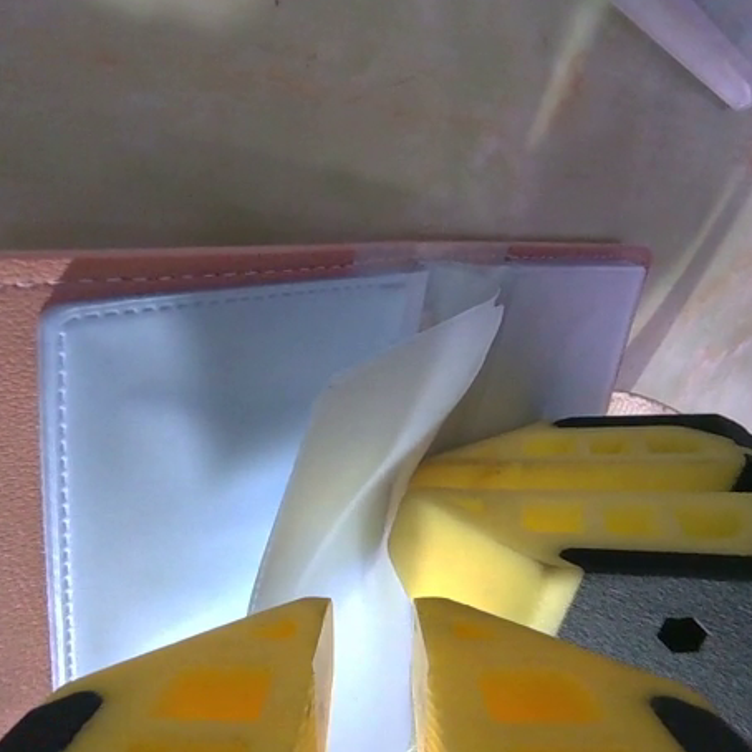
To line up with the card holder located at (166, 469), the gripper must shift left.
